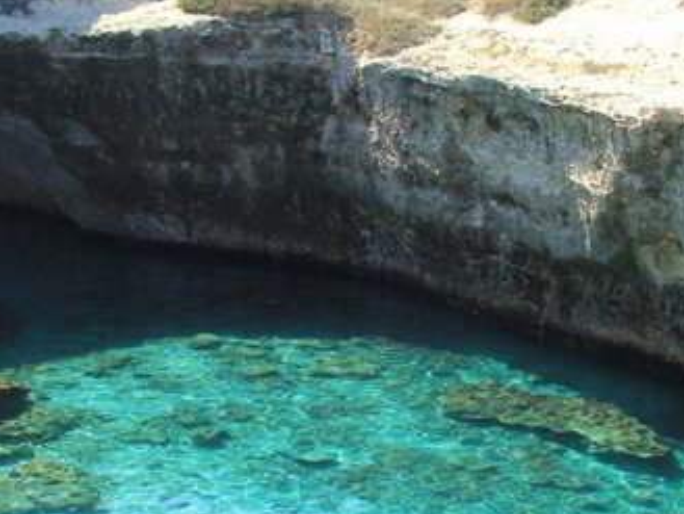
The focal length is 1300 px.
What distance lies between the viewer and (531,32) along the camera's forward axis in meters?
17.3

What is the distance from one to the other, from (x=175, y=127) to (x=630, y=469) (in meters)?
9.12

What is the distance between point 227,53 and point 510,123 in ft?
15.7

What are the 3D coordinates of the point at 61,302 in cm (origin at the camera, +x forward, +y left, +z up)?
(1755, 380, -62)

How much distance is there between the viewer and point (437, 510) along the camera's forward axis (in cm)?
1179

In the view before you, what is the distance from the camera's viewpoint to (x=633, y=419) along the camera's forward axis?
13563 millimetres

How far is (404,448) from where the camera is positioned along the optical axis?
13.1 meters

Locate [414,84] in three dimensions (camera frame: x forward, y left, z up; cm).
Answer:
(1697, -94, 225)

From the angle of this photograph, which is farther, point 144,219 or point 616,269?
point 144,219

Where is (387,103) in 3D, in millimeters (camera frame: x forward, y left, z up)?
(17385, -606, 2058)

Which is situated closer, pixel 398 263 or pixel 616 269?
pixel 616 269

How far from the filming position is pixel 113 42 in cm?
1875

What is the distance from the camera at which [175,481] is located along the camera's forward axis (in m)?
12.3

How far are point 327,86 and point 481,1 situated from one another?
2814 mm

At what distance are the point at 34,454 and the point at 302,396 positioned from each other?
3063 millimetres

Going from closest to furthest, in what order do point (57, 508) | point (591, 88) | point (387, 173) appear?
point (57, 508) → point (591, 88) → point (387, 173)

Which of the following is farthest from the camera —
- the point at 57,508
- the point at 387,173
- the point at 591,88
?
the point at 387,173

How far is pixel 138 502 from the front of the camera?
11.8 meters

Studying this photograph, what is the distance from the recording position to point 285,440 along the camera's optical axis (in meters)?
13.3

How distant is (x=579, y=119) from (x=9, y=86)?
28.8ft

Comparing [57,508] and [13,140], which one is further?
[13,140]

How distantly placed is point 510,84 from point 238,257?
5.57m

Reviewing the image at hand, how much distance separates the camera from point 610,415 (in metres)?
13.7
